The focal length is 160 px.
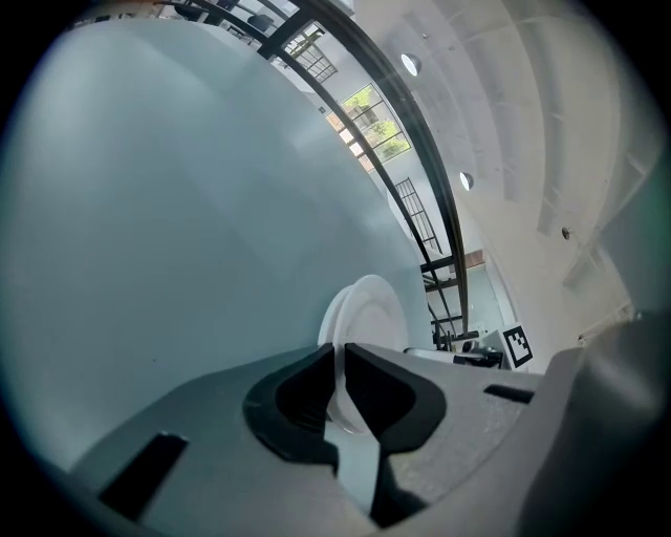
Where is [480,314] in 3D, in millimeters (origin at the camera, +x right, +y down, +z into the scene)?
(4780, 1589, 4129)

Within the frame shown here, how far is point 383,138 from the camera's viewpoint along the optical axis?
19.214 ft

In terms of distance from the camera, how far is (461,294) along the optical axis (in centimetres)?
125.8

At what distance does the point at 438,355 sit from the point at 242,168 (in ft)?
0.93

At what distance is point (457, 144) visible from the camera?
12.727 feet

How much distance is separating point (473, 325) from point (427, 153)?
604.0cm

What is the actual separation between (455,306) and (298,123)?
6524mm

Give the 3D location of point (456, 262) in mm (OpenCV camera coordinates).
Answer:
(816, -28, 942)

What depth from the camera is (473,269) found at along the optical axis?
4.79 m

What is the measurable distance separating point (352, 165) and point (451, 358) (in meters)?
0.44

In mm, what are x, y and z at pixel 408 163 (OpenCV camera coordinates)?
(3373, -4964, 6433)

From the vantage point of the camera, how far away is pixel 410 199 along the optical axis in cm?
622.6

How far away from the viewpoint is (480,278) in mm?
4564

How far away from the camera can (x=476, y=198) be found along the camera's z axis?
4180 mm

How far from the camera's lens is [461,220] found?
440.2 centimetres

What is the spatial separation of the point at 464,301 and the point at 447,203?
49.25 inches

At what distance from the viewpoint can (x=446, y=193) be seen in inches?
23.52
